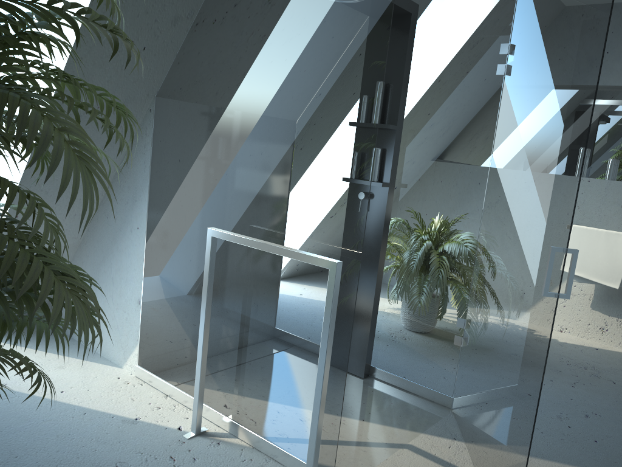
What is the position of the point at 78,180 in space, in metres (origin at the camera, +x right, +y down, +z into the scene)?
(-0.38, -0.09, 0.88)

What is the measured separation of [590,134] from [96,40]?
366 cm

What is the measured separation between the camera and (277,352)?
2.06 meters

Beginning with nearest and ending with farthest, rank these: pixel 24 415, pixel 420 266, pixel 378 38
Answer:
pixel 378 38 → pixel 24 415 → pixel 420 266

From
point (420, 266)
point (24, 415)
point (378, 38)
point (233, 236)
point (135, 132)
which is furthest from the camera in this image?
point (420, 266)

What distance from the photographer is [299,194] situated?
1.96 m

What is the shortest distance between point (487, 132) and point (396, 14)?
30.5 inches

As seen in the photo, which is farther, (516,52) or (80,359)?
(80,359)

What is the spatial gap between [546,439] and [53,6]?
8.45 ft

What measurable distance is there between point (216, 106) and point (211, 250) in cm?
60

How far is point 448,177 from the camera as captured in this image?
2.66 meters

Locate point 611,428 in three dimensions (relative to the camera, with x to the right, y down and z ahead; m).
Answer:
(1.50, 0.97, 2.70)

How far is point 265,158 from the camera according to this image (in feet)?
6.74

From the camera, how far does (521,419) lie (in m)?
1.76

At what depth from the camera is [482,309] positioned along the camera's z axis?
7.76 ft

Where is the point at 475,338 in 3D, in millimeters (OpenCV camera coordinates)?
(740, 470, 2416)

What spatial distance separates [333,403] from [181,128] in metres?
1.32

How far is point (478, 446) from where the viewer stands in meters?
2.19

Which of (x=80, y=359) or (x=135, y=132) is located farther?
(x=80, y=359)

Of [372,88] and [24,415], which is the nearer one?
[372,88]

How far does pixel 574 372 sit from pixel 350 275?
2329 mm

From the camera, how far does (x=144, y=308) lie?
2605 mm

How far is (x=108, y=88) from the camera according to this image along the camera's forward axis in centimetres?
230
